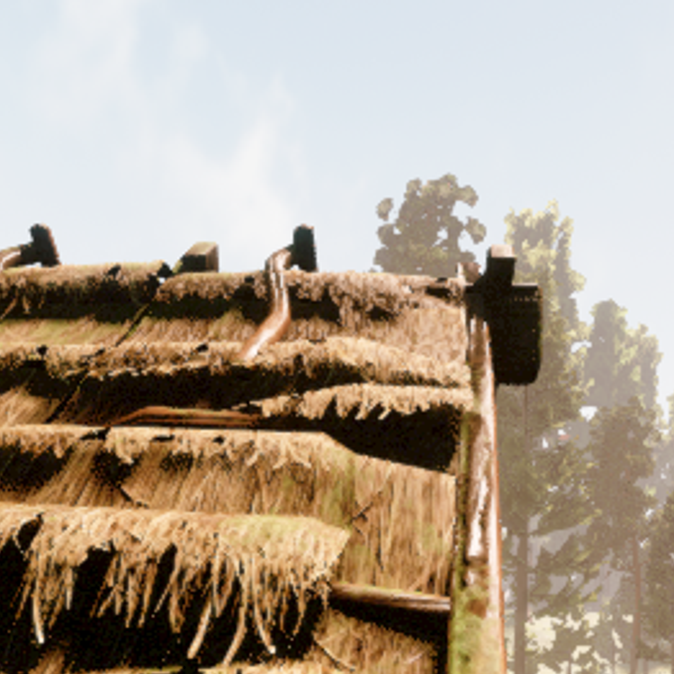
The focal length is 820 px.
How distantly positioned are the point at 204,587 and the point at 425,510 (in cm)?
94

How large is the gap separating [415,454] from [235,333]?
184 cm

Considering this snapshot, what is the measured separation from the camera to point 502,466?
2168 inches

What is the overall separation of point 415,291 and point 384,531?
2768 millimetres

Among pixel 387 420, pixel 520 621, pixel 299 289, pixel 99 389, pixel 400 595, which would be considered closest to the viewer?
pixel 400 595

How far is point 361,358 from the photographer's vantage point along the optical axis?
14.0 feet

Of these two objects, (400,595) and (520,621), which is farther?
(520,621)

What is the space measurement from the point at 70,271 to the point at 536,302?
3105mm

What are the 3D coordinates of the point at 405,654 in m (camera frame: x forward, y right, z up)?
(2.55, 0.23, -1.05)

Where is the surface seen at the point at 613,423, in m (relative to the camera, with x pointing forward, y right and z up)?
(61.63, 21.03, -6.76)

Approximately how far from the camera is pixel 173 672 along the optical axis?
241 cm

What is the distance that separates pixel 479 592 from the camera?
8.94 feet

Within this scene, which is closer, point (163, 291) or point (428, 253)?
point (163, 291)

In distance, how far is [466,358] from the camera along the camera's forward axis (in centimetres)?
477

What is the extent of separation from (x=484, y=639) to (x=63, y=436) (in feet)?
6.62

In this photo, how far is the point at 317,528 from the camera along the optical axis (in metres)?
2.91

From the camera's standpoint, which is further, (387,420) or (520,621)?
(520,621)

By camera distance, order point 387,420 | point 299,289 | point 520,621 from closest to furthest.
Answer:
point 387,420, point 299,289, point 520,621

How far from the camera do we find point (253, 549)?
2.69 meters

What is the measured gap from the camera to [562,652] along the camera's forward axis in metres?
62.3

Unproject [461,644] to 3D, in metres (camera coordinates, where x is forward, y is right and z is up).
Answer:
(2.46, 0.40, -0.98)

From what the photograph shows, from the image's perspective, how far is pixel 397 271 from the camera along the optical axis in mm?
69856

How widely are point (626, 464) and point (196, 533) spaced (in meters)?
60.7
